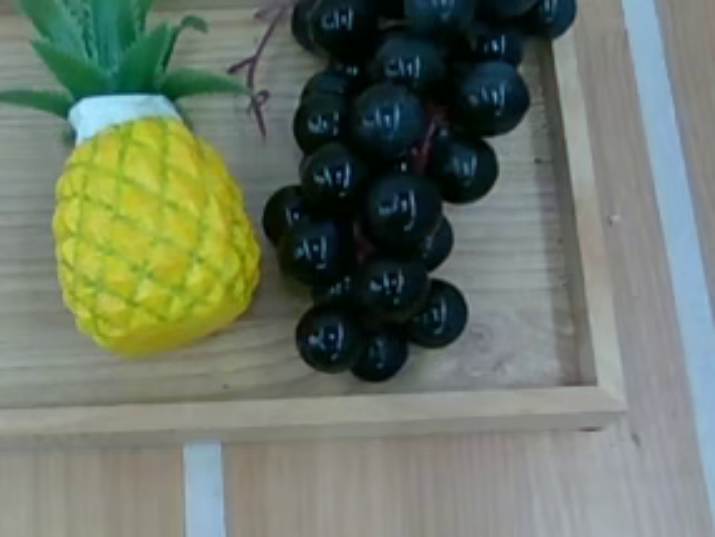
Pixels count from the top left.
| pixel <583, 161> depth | 32.0cm. |
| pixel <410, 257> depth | 27.4cm. |
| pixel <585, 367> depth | 30.4cm. |
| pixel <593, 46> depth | 36.2cm. |
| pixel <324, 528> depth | 29.6cm. |
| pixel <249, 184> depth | 32.3cm. |
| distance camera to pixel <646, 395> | 32.0cm. |
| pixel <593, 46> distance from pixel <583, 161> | 6.3cm. |
